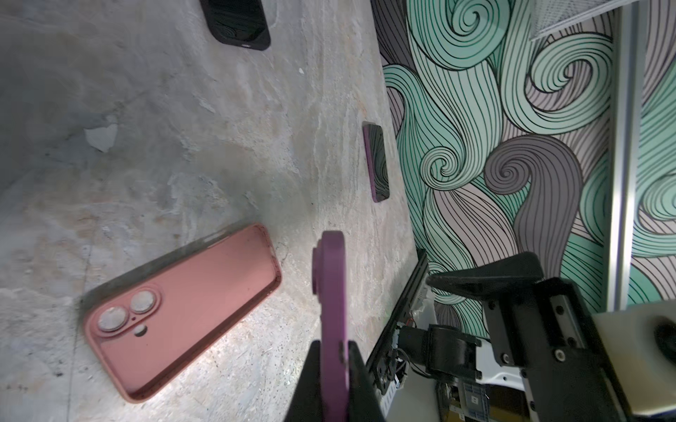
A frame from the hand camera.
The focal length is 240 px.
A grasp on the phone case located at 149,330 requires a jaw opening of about 7.5cm.
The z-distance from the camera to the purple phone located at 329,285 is 7.5cm.
